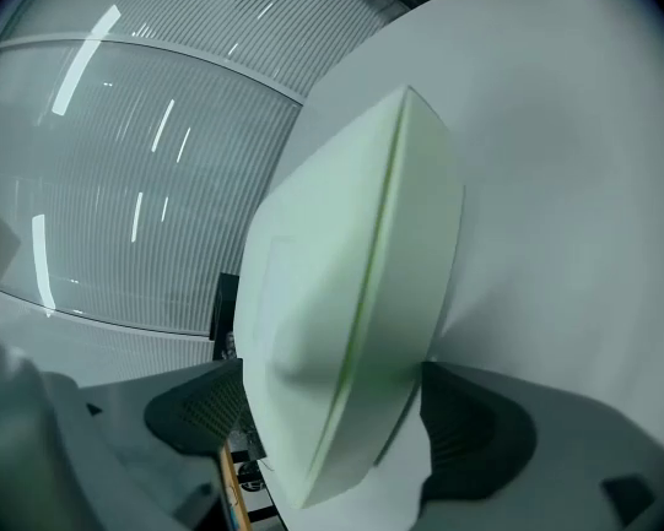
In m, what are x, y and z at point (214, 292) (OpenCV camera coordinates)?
(-0.474, 0.108, 0.667)

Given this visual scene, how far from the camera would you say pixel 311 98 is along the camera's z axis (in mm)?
444

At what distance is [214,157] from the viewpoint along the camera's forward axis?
19.08 inches

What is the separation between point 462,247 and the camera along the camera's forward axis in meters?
0.090

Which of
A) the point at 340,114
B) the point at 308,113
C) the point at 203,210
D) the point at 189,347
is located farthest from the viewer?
the point at 189,347

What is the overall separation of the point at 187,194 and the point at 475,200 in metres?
0.708

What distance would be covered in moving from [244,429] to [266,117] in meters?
0.817

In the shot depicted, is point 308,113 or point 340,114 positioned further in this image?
point 308,113

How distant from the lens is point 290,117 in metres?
0.536

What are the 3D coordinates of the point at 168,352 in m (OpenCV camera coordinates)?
(-0.754, 0.402, 0.639)

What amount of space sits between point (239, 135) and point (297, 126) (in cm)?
20.0

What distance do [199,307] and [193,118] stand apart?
0.689 meters

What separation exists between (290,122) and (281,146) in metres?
0.094

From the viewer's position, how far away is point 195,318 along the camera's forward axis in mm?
665

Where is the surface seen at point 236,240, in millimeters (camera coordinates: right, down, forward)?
(-354, -92, 638)

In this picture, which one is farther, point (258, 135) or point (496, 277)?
point (258, 135)

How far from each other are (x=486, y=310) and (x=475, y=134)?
4.38 inches

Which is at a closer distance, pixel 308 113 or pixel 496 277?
pixel 496 277

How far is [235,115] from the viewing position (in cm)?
45.6

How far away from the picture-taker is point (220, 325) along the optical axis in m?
0.359

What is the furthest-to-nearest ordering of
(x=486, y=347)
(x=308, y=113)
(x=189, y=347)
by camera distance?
1. (x=189, y=347)
2. (x=308, y=113)
3. (x=486, y=347)

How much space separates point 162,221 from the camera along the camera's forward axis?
477 mm

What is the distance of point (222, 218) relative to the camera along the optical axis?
0.581m
